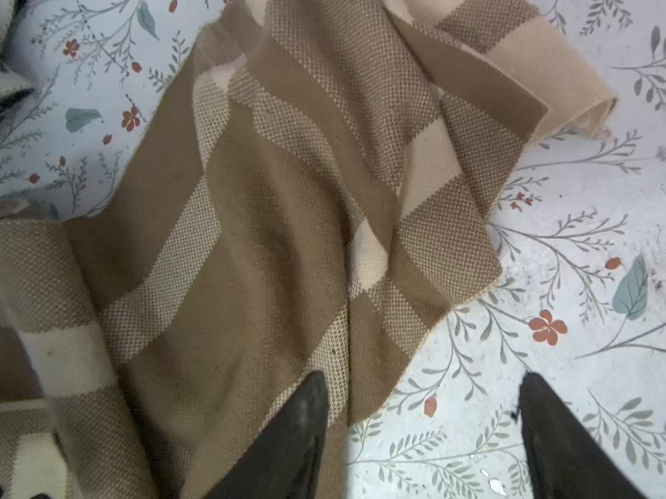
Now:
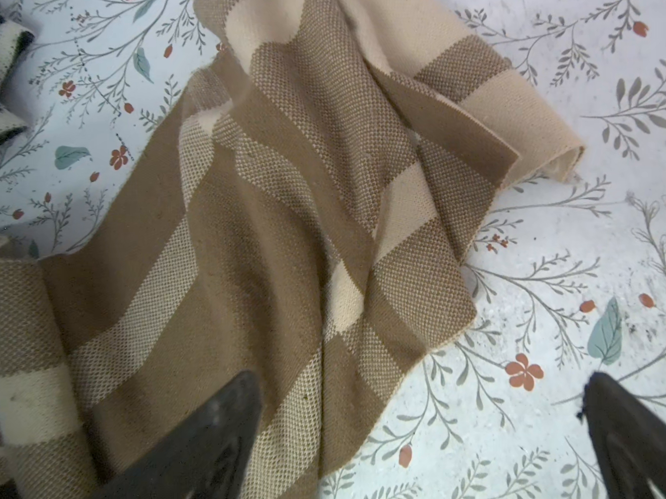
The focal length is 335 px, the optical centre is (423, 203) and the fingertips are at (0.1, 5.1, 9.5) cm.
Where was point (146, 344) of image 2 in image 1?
[172, 304]
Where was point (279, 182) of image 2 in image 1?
[299, 139]
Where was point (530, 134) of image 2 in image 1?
[560, 87]
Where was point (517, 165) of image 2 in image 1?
[546, 119]
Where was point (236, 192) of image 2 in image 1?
[254, 152]
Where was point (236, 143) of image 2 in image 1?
[254, 99]
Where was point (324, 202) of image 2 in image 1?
[346, 160]
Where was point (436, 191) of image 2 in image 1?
[460, 148]
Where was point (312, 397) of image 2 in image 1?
[340, 351]
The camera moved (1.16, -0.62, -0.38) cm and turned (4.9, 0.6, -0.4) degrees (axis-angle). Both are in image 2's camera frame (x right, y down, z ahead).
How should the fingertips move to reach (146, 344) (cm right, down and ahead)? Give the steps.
Same point in image 1: (172, 304)
Lens distortion: small, but non-square pixels can throw off triangulation
Depth by eye ≈ 21.6 cm
Right of the camera ≈ -18.0 cm
Down from the camera ≈ 8.5 cm
Offset = (right, down, depth) − fingertips = (-18.0, 8.5, 21.6) − (0.1, 5.1, 9.5) = (-18.1, 3.4, 12.1) cm
If I closed now, would that point be between the fingertips? no
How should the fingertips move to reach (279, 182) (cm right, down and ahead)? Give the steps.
Same point in image 1: (299, 139)
Lens distortion: small
With the camera's turn undone = (299, 139) rotated by (-4.9, -0.6, 0.4) degrees = (297, 167)
Shift in x = 297 − 279 = 18 px
Pixels from centre = 297 − 423 = -126 px
Depth = (focal length × move right − pixels from centre × move ahead) / shift = (335 × 1.16 − (-126) × (-0.38)) / 18 = (388.6 − 47.88) / 18 = 340.72 / 18 = 18.9 cm
Right of the camera = (x − centre x) × depth / focal length = (279 − 423) × 18.9 / 335 = -8.1 cm
Down from the camera = (y − centre y) × depth / focal length = (182 − 203) × 18.9 / 335 = -1.2 cm
Offset = (right, down, depth) − fingertips = (-8.1, -1.2, 18.9) − (0.1, 5.1, 9.5) = (-8.2, -6.3, 9.4) cm
If I closed now, would that point be between the fingertips? no
